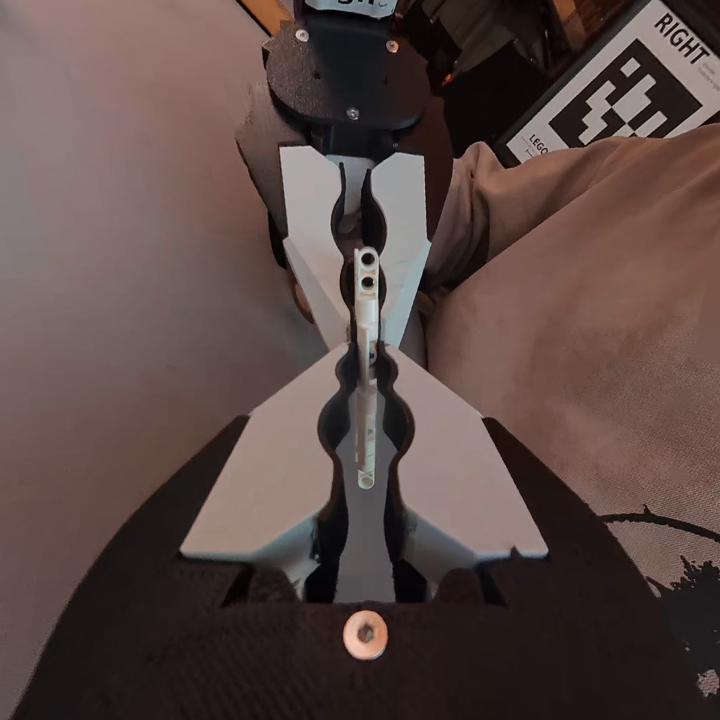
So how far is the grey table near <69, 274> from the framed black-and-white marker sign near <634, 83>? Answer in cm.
82.1 centimetres
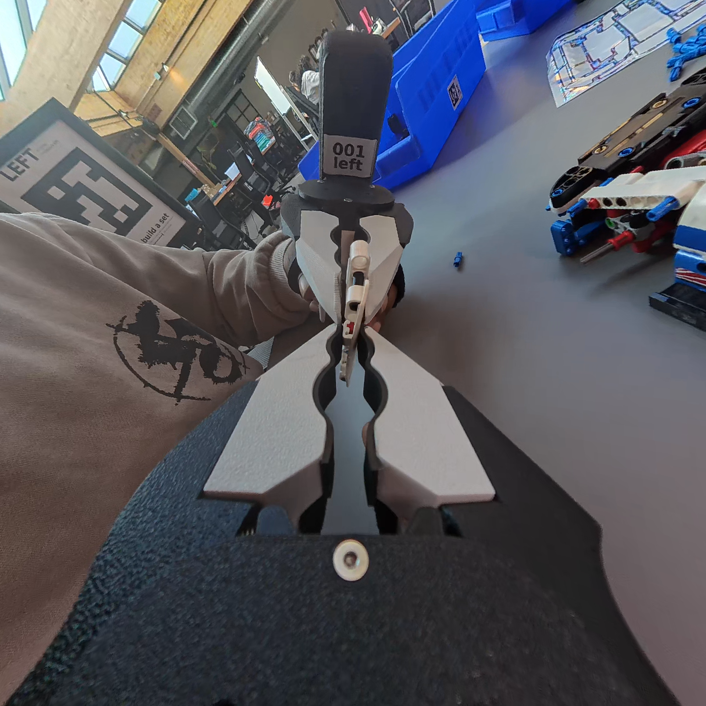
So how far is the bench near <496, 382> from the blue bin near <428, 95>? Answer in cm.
39.8 centimetres
